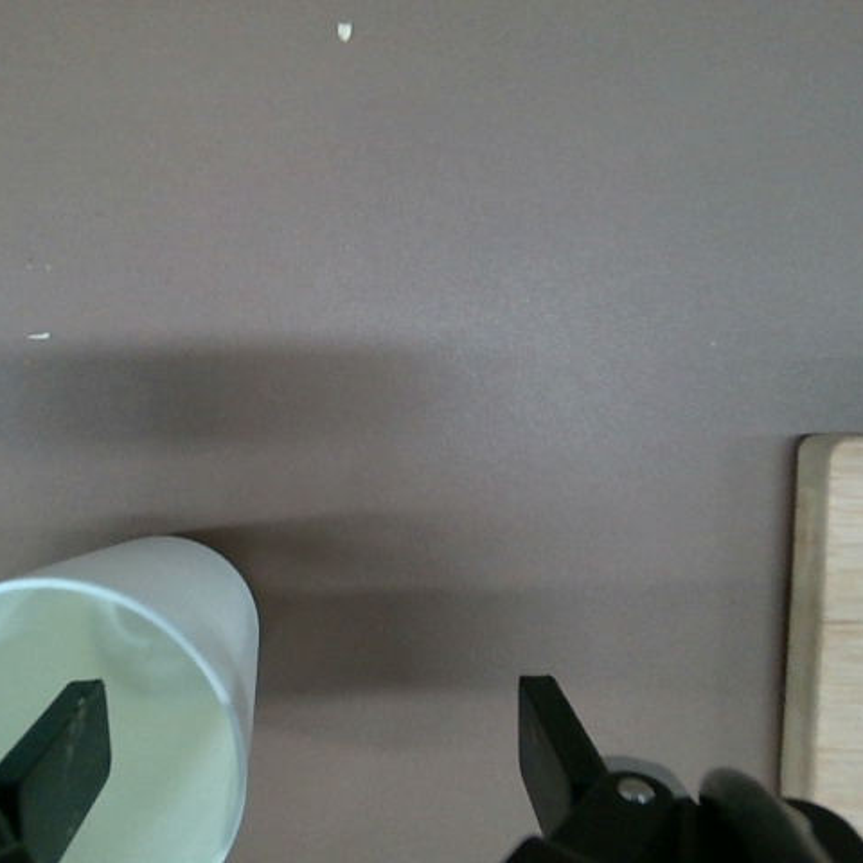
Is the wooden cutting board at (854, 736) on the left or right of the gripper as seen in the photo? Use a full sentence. The lateral correction needed for the wooden cutting board is to the right.
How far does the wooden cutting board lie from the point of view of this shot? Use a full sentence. The camera is separated from the wooden cutting board by 19.9cm.
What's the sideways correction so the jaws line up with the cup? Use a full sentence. Lining my fingers up with the cup takes a sideways move of 2.9cm to the left.
